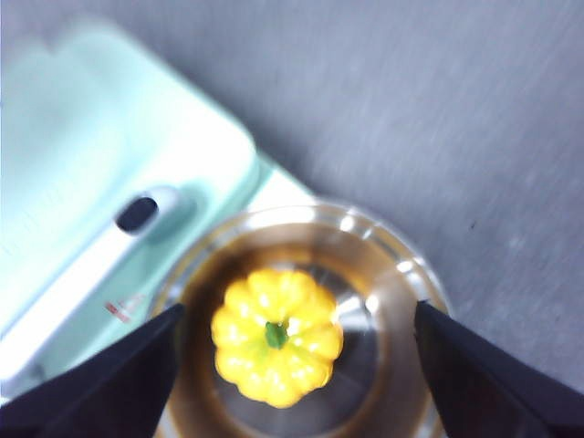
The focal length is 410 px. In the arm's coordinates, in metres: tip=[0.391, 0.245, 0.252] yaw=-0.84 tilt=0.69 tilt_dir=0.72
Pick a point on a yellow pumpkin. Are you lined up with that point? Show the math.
Yellow pumpkin: at (276, 337)
Where the gripper would land, going straight down: (296, 334)
Gap right in the image ≈ -0.012 m
Gap up in the image ≈ -0.001 m
Image right, in the arm's axes = (cos(yaw), sin(yaw)) = (cos(-0.84), sin(-0.84)) = (0.667, -0.745)
Image up, in the arm's axes = (-sin(yaw), cos(yaw)) = (0.745, 0.667)
Move = gap right · image right + gap up · image up = -0.012 · (0.667, -0.745) + (-0.001) · (0.745, 0.667) = (-0.009, 0.008) m
Target = tip + move = (0.391, 0.245) + (-0.009, 0.008) = (0.382, 0.253) m
Length of the move = √((-0.009)² + 0.008²) = 0.012 m
Lined up (within 0.02 m)? 0.012 < 0.02, so yes
